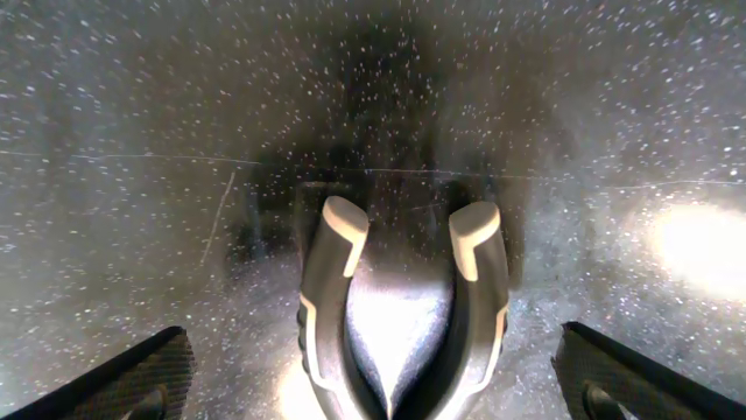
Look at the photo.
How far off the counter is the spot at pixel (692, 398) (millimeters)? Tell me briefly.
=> Measured up from the counter, the spot at pixel (692, 398) is at 53 mm.
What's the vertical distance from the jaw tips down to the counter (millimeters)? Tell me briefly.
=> The tool tip's height over the counter is 19 mm.
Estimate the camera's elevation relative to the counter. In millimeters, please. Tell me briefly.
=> The lens's height over the counter is 97 mm.
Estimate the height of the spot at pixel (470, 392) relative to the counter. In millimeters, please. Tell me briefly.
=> Relative to the counter, the height of the spot at pixel (470, 392) is 16 mm.
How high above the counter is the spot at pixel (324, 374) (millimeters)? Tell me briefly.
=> The spot at pixel (324, 374) is 16 mm above the counter.
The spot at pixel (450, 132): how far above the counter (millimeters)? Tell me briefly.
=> Measured up from the counter, the spot at pixel (450, 132) is at 0 mm.
